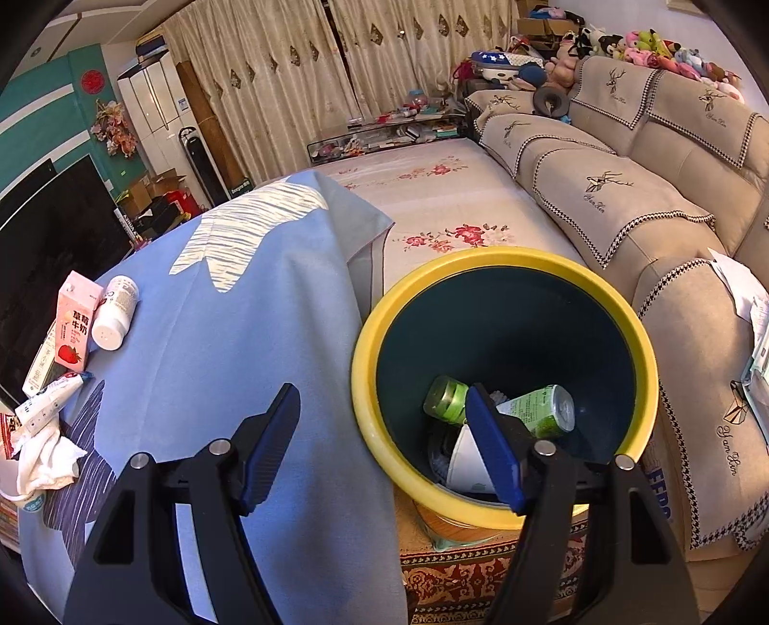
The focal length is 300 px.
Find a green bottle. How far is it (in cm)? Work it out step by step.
Pixel: (445, 399)
Endpoints: (440, 420), (456, 380)
Size in pixels = sqrt((456 - 440)^2 + (420 - 380)^2) = 43 px
Real size: about 4.8 cm
Depth = focal length * real size / size in pixels = 300 * 4.8 / 43 = 33.5 cm
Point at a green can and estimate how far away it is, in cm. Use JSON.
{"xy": [543, 409], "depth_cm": 25.0}
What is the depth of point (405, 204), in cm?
134.8
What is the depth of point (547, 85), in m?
1.24
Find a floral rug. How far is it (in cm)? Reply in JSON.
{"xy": [433, 202], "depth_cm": 130.4}
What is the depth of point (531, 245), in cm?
96.2
